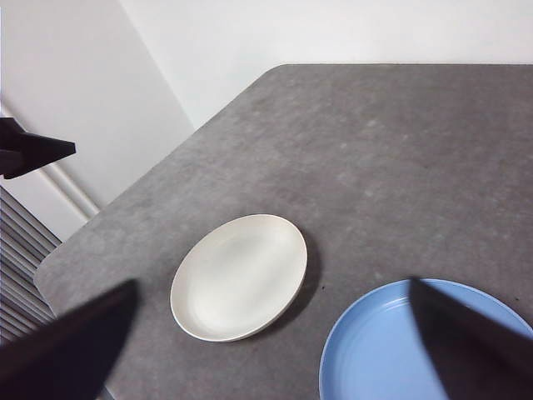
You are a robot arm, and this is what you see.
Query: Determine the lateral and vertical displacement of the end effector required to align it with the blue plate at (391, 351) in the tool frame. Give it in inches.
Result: Right by 4.7 in, then down by 8.2 in.
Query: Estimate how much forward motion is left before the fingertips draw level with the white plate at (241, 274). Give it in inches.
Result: 13.8 in.
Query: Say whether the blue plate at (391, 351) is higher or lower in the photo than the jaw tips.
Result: Lower.
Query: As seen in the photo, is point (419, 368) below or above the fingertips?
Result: Below.
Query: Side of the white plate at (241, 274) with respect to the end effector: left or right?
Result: Left.
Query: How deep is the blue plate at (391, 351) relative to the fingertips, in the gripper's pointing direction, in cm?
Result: 19.3 cm.
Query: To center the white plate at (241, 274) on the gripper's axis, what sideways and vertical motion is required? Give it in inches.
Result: Left by 1.8 in, then down by 8.7 in.
